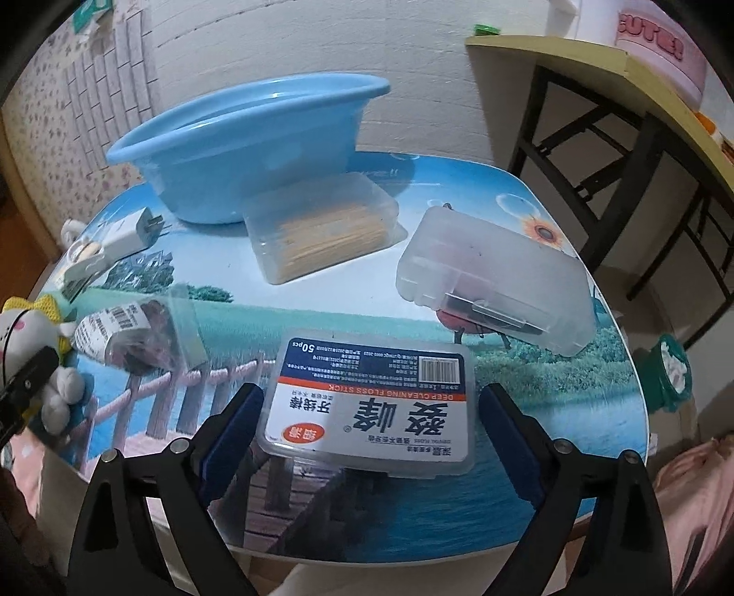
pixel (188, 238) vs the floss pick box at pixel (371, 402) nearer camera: the floss pick box at pixel (371, 402)
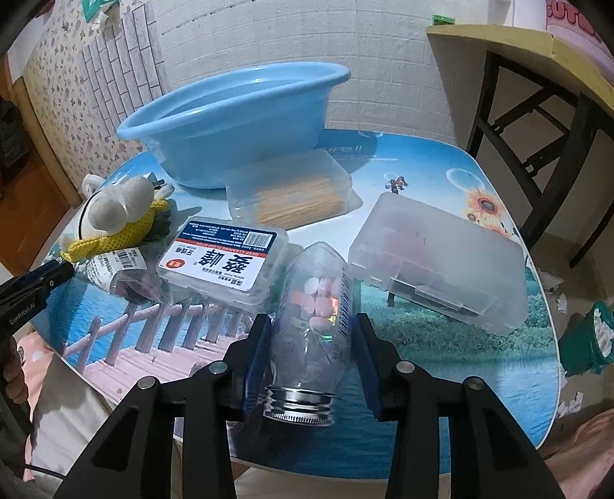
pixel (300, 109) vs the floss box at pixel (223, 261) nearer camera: the floss box at pixel (223, 261)
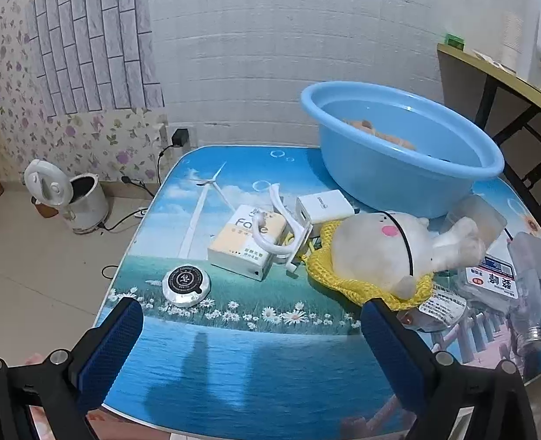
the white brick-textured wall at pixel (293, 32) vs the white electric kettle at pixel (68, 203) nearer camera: the white brick-textured wall
